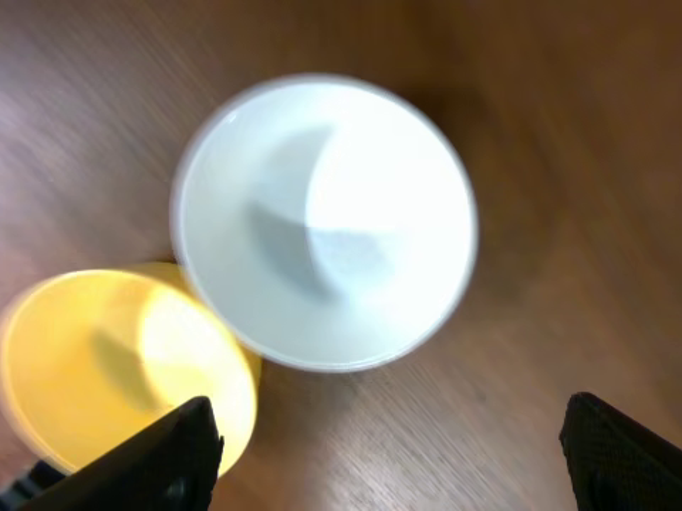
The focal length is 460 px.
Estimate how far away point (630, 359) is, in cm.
23.9
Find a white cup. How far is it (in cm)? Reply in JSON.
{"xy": [324, 213], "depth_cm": 22.2}
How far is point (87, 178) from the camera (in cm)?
22.8
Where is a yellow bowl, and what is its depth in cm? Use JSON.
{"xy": [112, 347], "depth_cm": 24.6}
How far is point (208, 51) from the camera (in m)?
0.207
